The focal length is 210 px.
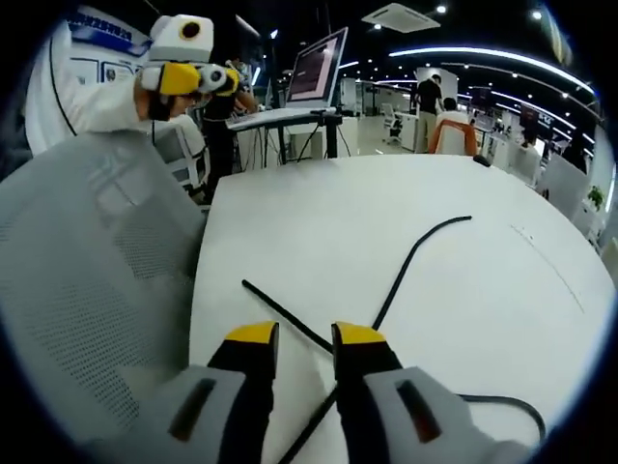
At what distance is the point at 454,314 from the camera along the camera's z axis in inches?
6.23

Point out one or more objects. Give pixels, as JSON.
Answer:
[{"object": "cable", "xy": [407, 260]}]

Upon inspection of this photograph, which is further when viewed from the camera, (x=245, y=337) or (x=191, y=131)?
(x=191, y=131)

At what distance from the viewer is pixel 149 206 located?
0.22 metres

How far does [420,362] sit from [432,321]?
47 mm

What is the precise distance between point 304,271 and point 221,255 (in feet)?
0.38

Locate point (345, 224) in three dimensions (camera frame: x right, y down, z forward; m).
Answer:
(0.055, -0.011, 0.297)

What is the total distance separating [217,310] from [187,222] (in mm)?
177

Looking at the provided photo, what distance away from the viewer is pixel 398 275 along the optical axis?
0.21 meters

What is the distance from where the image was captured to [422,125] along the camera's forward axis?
8.710 ft

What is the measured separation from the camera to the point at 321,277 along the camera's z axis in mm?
219

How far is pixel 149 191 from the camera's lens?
22.4 cm

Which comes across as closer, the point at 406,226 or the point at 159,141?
the point at 406,226

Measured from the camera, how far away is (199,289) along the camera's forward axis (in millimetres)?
209

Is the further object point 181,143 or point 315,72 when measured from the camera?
point 181,143

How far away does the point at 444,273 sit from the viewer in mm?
204

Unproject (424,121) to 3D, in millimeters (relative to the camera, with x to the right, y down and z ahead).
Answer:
(1907, -1821, 2574)

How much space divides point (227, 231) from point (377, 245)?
0.22m
